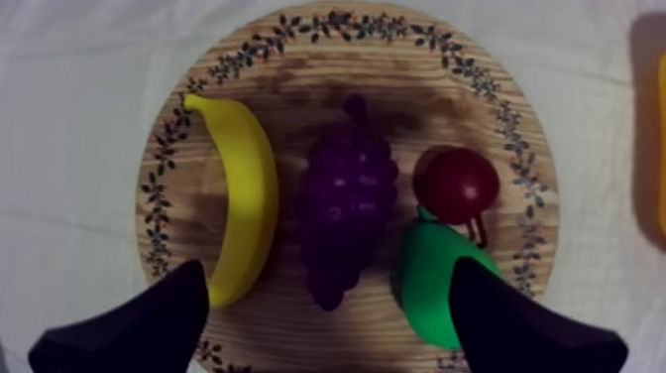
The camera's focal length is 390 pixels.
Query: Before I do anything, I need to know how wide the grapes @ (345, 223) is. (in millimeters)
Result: about 52 mm
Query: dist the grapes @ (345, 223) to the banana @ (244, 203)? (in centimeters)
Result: about 6.5 cm
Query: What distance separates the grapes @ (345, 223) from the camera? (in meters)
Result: about 0.204 m
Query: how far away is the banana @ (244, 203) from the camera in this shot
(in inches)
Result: about 8.9 in
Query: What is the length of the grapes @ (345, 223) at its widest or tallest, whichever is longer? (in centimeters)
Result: about 13.4 cm
